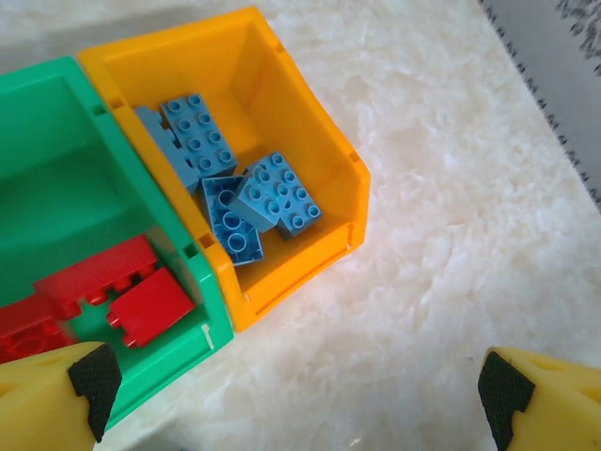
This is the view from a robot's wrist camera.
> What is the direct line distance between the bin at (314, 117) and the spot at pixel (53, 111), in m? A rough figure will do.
0.15 m or so.
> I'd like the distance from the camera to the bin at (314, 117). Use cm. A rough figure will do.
Estimated at 25 cm.
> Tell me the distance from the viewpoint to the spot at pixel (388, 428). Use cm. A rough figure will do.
It's roughly 29 cm from the lens.
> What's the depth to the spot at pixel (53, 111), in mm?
It's about 208 mm away.
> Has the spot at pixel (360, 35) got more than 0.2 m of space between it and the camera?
yes
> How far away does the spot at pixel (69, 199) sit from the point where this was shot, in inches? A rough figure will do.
The spot at pixel (69, 199) sits about 10 in away.
